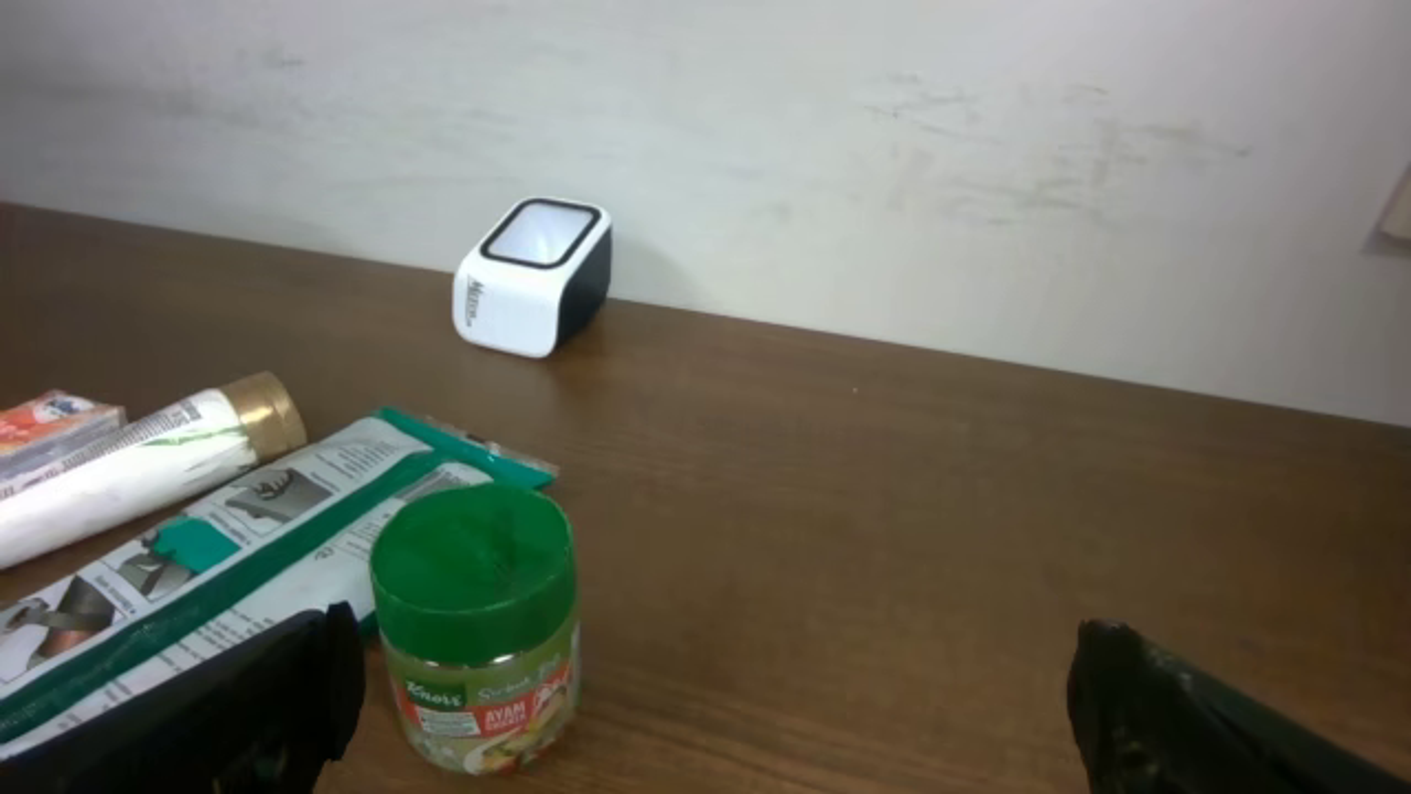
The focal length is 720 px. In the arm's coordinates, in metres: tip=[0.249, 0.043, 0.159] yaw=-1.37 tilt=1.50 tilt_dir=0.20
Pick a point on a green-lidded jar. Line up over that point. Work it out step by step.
Green-lidded jar: pixel (472, 552)
Going straight down, the gripper lands: below the image
Offset right in the image ≈ -0.071 m
Offset up in the image ≈ 0.113 m
Image right, in the arm's axes = (cos(yaw), sin(yaw)) = (cos(-1.37), sin(-1.37)) = (0.199, -0.980)
Image up, in the arm's axes = (-sin(yaw), cos(yaw)) = (0.980, 0.199)
Move = offset right × image right + offset up × image up = -0.071 × (0.199, -0.980) + 0.113 × (0.980, 0.199) = (0.097, 0.092) m
Target = tip + move = (0.249, 0.043) + (0.097, 0.092) = (0.346, 0.135) m
Length of the move = √(0.097² + 0.092²) = 0.134 m
Lined up before moving (within 0.02 m)? 0.134 ≥ 0.02, so no
